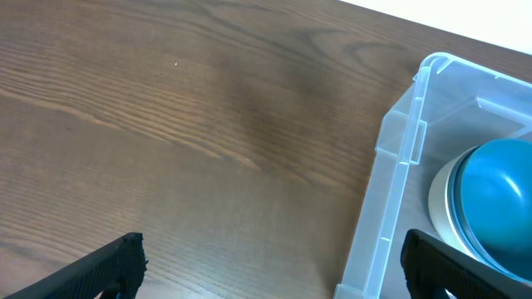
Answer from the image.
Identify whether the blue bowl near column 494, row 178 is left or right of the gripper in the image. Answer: right
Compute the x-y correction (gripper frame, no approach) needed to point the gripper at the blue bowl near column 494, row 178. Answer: right: 32.2 cm, then down: 13.1 cm
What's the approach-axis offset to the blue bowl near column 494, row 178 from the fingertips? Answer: 25.4 cm
